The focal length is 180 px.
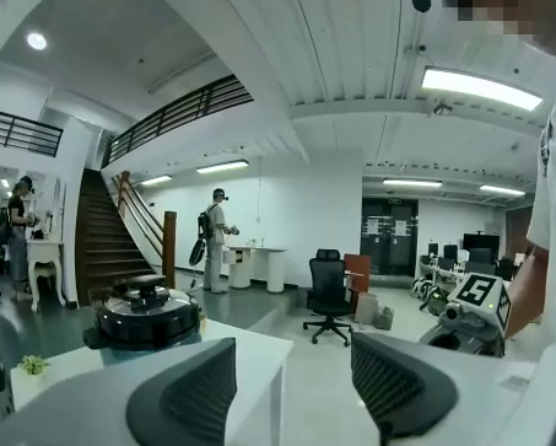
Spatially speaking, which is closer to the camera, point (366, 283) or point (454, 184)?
point (366, 283)

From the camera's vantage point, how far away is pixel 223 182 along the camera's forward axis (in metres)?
4.106

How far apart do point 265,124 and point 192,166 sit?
8.150 ft

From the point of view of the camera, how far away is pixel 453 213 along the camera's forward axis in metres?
4.141

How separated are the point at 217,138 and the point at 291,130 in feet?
4.728

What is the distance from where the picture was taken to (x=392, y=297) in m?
3.521

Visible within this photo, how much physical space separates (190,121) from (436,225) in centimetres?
644.6

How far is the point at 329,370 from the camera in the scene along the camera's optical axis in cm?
135.7

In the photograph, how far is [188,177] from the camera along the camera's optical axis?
4.514 metres

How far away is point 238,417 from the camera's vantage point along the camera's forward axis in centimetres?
27.9

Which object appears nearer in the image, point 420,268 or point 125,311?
point 125,311

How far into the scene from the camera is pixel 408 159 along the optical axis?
10.213ft

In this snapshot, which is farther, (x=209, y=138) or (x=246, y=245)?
(x=246, y=245)

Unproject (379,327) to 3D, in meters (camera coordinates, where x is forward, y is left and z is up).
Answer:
(2.124, -1.434, -1.443)

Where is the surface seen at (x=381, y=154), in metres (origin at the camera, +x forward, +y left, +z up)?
(3.153, -1.906, 1.343)

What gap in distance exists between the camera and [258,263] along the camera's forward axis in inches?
137.84

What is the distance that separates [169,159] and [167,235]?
6.858 feet

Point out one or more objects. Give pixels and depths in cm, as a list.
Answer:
- cooker (145, 316): 28.3 cm
